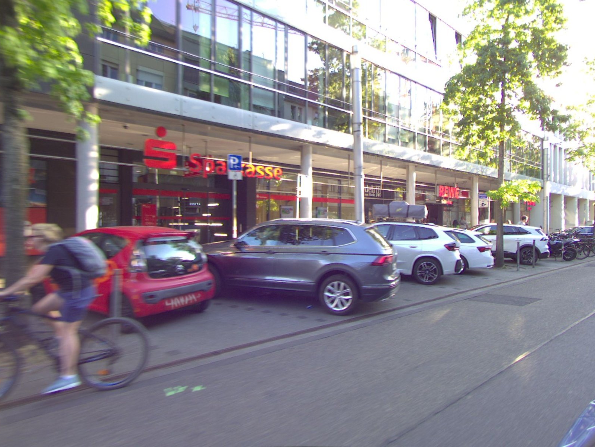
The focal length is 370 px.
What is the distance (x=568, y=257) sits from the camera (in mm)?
16493

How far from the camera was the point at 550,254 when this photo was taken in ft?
47.1

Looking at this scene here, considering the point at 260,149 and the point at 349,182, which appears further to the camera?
the point at 349,182

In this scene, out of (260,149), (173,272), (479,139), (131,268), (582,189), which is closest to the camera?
(131,268)

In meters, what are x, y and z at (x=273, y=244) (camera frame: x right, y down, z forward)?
(-0.45, 0.40, 7.09)

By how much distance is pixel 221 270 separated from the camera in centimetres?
746

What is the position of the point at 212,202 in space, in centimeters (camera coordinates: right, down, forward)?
(-389, -94, 1689)

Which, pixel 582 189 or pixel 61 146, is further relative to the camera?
pixel 582 189

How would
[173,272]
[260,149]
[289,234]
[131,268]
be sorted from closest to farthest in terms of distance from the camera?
1. [131,268]
2. [173,272]
3. [289,234]
4. [260,149]

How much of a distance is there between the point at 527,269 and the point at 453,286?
202 inches

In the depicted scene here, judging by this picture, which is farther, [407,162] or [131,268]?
[407,162]

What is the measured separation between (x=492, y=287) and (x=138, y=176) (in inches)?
573

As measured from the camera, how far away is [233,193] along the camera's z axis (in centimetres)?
1536

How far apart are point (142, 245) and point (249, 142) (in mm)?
7131

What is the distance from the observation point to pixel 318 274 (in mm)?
6702

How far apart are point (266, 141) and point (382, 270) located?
23.8 ft

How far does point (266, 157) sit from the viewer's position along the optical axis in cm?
1476

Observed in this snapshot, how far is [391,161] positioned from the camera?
1659cm

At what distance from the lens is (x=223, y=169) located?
1065 centimetres

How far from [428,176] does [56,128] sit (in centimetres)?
1754

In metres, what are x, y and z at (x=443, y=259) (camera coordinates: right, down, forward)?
(3.87, 0.91, 9.72)

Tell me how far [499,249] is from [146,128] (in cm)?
1269

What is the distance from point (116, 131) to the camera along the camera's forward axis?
34.8 feet
